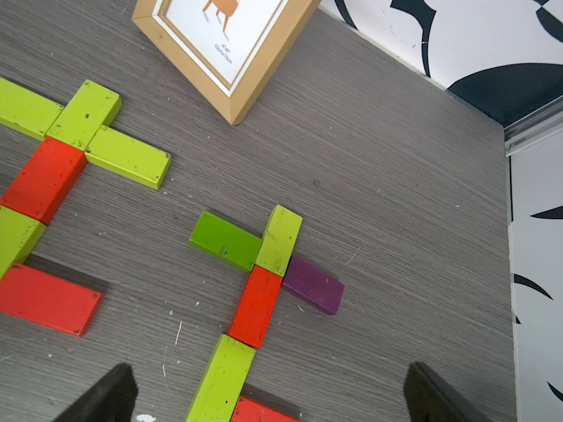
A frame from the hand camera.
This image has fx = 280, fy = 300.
<question>Check: the purple block at [308, 282] lies to the left of the end effector?</question>
<answer>no</answer>
<question>how far to strafe and how far to raise or lower to aim at the lime green rectangular block at [213, 403]
Report lengths in cm. Use signs: + is left and down.</question>
<answer>(+4.7, +12.0)</answer>
<question>Relative to the hand, does the red block at [34, 296] fall on the left or right?</question>
<answer>left</answer>
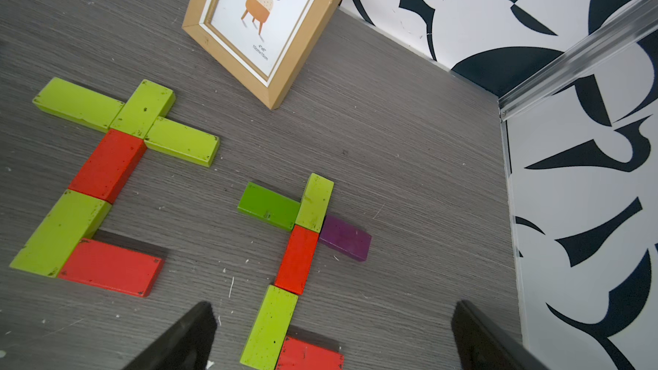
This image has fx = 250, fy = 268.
<question>Check: the red block at [108, 267] lies to the left of the end effector?</question>
<answer>yes</answer>
<question>how far to strafe and how far to raise or lower to aim at the lime green rectangular block at [152, 99]
Report lengths in cm. Count left and down as positive.</question>
<answer>(+19.2, -3.6)</answer>
